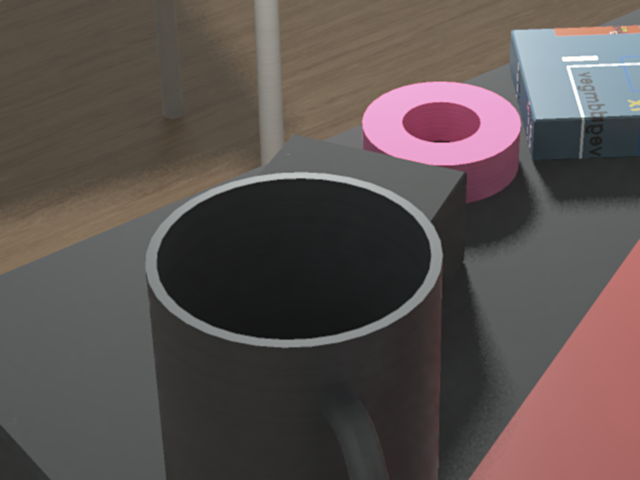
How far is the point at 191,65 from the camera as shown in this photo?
8.459 feet

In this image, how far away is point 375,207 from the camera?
0.52m

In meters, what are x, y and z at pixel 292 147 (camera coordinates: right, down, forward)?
(-0.010, -0.035, 0.676)

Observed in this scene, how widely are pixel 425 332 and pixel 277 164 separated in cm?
19.3

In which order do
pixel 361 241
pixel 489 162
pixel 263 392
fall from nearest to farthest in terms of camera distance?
1. pixel 263 392
2. pixel 361 241
3. pixel 489 162

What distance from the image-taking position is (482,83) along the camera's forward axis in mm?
791

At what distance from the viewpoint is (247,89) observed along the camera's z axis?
2520 millimetres

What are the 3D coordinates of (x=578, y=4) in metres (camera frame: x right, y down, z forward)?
(0.389, -0.354, 2.701)

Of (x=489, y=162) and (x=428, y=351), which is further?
(x=489, y=162)

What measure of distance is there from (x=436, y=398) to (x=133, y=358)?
0.16 meters

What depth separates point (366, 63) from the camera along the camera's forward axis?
8.437 ft

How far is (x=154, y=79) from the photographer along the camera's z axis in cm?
254.8

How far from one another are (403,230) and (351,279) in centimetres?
3.3

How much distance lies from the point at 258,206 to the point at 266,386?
0.252 ft

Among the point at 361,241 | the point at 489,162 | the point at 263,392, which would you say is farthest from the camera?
the point at 489,162

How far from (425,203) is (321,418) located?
180 mm

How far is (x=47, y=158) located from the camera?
7.827ft

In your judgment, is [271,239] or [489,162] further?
[489,162]

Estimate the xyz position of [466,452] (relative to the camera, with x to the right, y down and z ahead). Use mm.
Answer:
(49, 71, 596)

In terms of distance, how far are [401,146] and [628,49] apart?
0.405 feet

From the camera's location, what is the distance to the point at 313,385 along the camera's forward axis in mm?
471

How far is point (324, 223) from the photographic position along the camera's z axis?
21.09 inches
